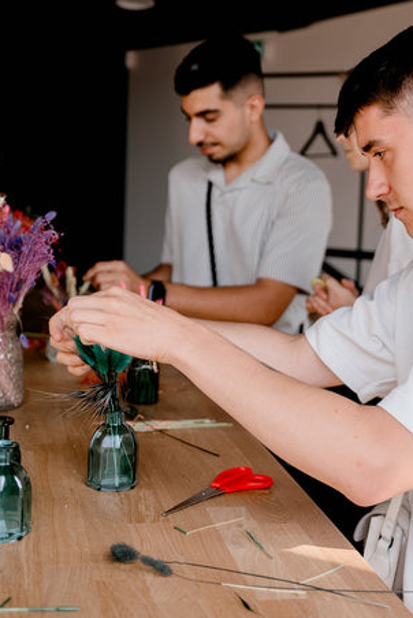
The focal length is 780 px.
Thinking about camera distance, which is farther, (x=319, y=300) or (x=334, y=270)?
(x=334, y=270)

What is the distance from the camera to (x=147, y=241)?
782cm

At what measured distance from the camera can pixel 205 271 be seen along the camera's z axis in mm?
2882

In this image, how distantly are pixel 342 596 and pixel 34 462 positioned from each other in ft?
2.17

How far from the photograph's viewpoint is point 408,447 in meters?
1.09

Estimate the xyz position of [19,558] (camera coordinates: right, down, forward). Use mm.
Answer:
(-261, 348, 1135)

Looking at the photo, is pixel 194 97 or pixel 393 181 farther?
pixel 194 97

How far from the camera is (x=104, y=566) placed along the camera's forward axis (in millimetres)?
1125

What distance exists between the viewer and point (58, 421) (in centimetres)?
174

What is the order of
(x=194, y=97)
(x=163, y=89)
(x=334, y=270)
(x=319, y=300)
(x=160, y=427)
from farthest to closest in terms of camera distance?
(x=163, y=89) → (x=334, y=270) → (x=194, y=97) → (x=319, y=300) → (x=160, y=427)

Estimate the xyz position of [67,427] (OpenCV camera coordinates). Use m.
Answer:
(-0.30, 0.25, 1.71)

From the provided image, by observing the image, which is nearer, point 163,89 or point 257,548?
point 257,548

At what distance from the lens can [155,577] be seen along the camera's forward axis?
110 centimetres

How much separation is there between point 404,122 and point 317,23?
5.11 m

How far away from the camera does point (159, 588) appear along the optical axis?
3.53 ft

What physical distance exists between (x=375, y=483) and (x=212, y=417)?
2.46 feet

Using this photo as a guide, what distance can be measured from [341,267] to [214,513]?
4.84 m

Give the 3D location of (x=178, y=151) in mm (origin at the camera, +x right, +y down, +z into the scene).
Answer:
(-270, -1517, 7407)

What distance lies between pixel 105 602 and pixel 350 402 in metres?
0.43

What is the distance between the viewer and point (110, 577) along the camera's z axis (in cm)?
110

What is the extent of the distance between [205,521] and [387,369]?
0.59 meters

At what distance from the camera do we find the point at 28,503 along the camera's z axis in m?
1.20

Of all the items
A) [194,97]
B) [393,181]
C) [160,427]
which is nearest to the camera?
[393,181]
